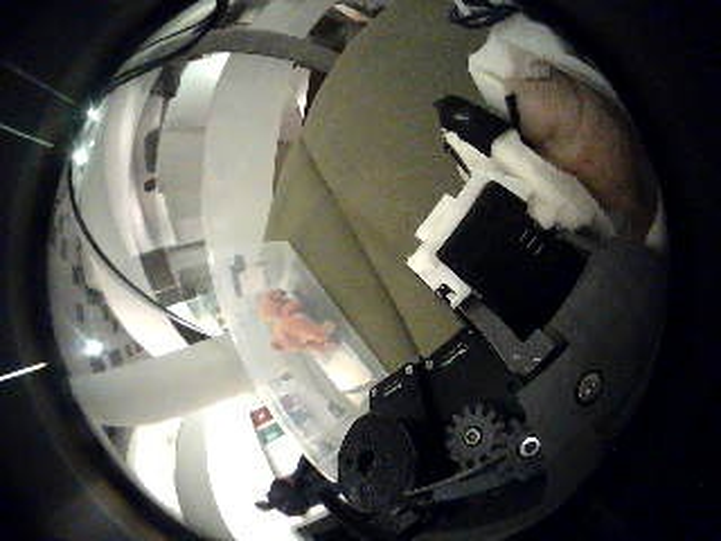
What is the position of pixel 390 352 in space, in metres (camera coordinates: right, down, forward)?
(0.051, 0.137, 0.251)

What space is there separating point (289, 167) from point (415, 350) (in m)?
0.442

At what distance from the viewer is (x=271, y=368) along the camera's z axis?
176 mm

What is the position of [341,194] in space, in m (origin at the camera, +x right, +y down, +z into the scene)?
(-0.027, -0.109, 0.246)

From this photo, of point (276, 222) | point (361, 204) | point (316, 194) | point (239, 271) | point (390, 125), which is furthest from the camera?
point (276, 222)

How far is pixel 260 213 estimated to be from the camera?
3.311 m

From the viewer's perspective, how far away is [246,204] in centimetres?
297.0

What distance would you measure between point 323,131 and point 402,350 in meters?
0.377

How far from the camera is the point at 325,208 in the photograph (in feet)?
0.918

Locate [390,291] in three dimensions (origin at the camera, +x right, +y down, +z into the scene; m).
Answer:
(0.043, 0.034, 0.225)

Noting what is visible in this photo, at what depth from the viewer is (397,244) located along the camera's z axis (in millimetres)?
199

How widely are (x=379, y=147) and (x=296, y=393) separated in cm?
31.5

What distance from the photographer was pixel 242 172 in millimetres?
2595

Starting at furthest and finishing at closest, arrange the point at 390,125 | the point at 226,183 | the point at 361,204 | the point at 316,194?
the point at 226,183 → the point at 316,194 → the point at 361,204 → the point at 390,125

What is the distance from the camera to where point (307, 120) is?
259mm

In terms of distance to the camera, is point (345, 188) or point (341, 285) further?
point (341, 285)

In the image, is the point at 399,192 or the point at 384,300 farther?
the point at 384,300

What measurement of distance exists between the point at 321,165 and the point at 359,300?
0.787ft

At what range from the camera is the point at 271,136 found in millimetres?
2644

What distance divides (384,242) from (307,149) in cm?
24.5

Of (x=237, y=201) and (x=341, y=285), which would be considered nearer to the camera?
(x=341, y=285)

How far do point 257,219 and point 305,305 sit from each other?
12.786 feet

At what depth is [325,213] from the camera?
0.929ft
